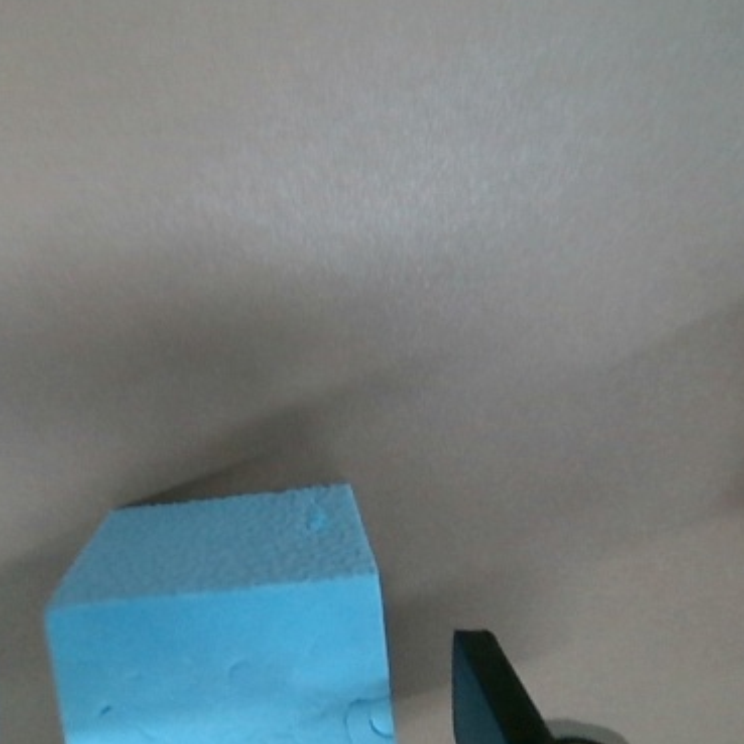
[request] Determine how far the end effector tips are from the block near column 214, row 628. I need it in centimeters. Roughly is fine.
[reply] 3 centimeters
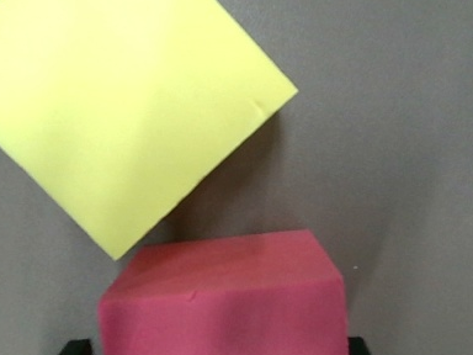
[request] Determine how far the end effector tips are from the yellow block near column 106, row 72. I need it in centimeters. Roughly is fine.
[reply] 10 centimeters
